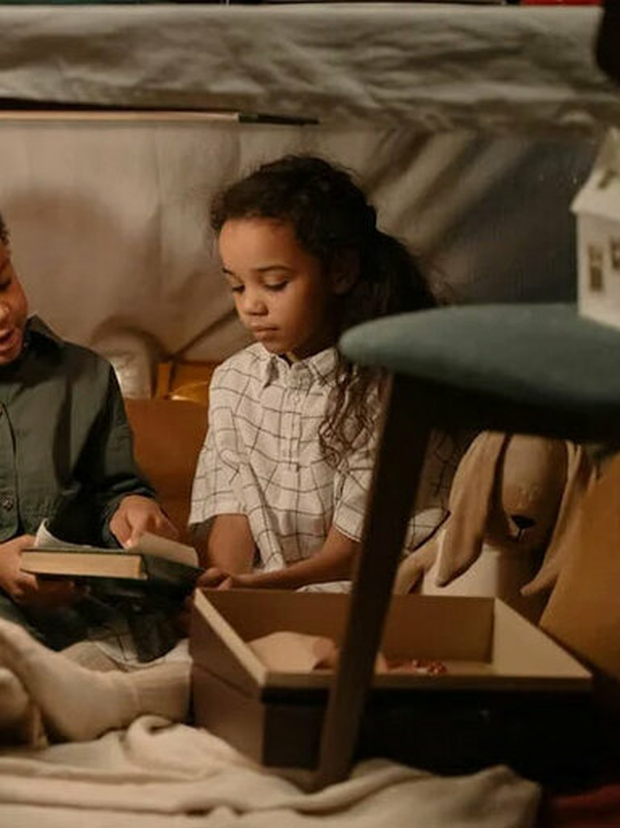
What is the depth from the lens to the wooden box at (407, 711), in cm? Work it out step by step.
Edge pixels: (192, 676), (594, 691)
Physical span across the line of sight ≈ 36.0 cm
Span in the image = √((594 - 192)² + (691 - 676)²) = 402 px
Focal length ≈ 1640 px
Depth = focal length × physical span / span in the image = 1640 × 36.0 / 402 = 146.9 cm
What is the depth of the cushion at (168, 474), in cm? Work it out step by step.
Edge pixels: (172, 400), (184, 538)
Physical span across the line of sight ≈ 18.5 cm
Span in the image = √((184 - 172)² + (538 - 400)²) = 139 px
Depth = focal length × physical span / span in the image = 1640 × 18.5 / 139 = 218.3 cm
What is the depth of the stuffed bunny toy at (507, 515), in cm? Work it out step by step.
Edge pixels: (395, 592), (589, 453)
Physical span across the line of sight ≈ 26.0 cm
Span in the image = √((589 - 395)² + (592 - 453)²) = 239 px
Depth = focal length × physical span / span in the image = 1640 × 26.0 / 239 = 178.4 cm
